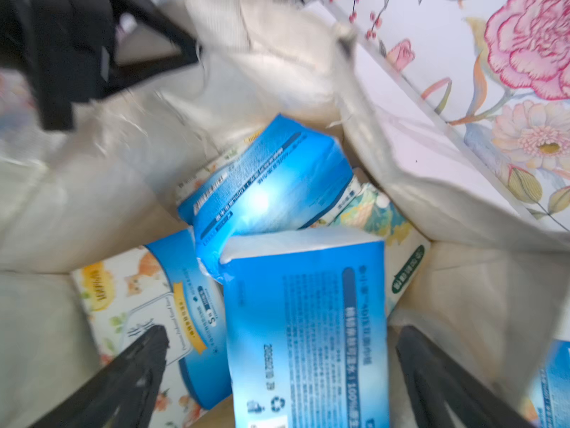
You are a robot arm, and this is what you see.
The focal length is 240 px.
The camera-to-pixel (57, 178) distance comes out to 14.6cm.
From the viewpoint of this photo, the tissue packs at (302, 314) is 12.9cm away.
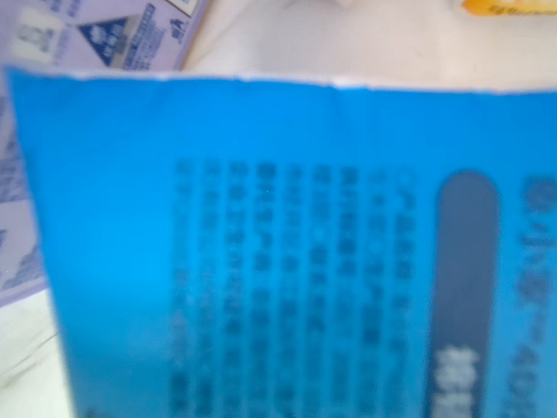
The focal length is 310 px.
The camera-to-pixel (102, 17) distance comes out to 8.3cm.
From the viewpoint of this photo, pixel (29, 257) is 10.8cm away.
